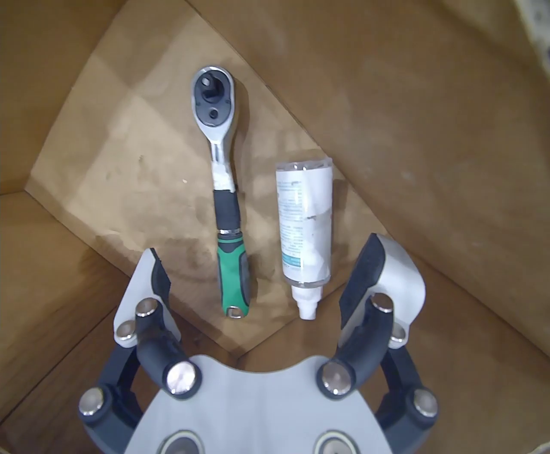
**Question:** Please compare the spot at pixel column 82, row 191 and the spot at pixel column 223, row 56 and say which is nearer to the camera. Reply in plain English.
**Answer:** Between the spot at pixel column 223, row 56 and the spot at pixel column 82, row 191, the nearer to the camera turns out to be the spot at pixel column 223, row 56.

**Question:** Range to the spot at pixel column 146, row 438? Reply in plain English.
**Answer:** Along the camera's viewing axis, the spot at pixel column 146, row 438 is 5.3 centimeters out.

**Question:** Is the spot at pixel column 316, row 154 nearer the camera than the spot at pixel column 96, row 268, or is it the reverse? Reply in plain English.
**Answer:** Between the spot at pixel column 316, row 154 and the spot at pixel column 96, row 268, the one closer to the camera is the spot at pixel column 316, row 154.

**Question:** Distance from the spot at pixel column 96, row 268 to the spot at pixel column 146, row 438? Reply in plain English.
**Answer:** The direct distance between the spot at pixel column 146, row 438 and the spot at pixel column 96, row 268 works out to 20.7 centimeters.

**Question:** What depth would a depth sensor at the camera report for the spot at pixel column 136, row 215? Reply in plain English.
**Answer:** From the lens, the spot at pixel column 136, row 215 is about 19.9 centimeters away.

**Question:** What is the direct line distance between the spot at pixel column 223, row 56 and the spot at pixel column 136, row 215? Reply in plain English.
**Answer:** Measured point to point, the spot at pixel column 223, row 56 and the spot at pixel column 136, row 215 are 15.8 centimeters apart.

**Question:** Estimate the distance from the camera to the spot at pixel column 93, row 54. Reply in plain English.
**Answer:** The spot at pixel column 93, row 54 is at a depth of 14.9 centimeters.

